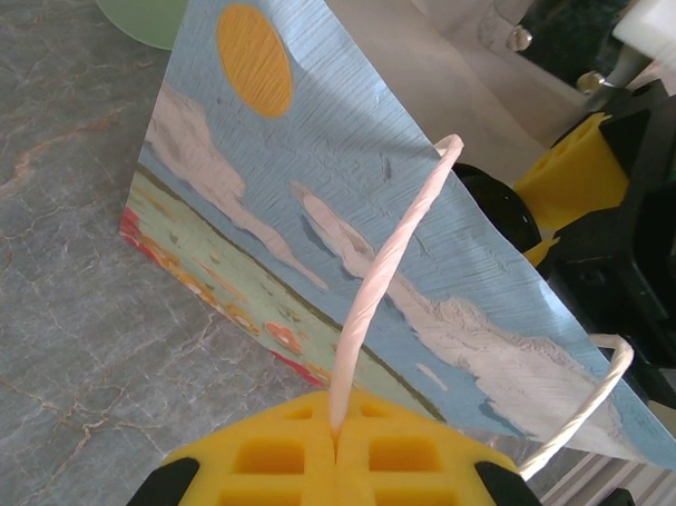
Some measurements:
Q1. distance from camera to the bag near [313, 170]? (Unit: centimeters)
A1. I'd say 11.6 cm.

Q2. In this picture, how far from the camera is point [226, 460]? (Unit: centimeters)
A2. It's about 6.4 cm away.

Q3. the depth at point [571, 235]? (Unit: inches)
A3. It's 5.0 in away.

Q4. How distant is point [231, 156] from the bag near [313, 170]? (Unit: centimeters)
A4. roughly 3.0 cm

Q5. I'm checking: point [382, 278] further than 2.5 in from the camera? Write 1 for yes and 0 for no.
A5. 1

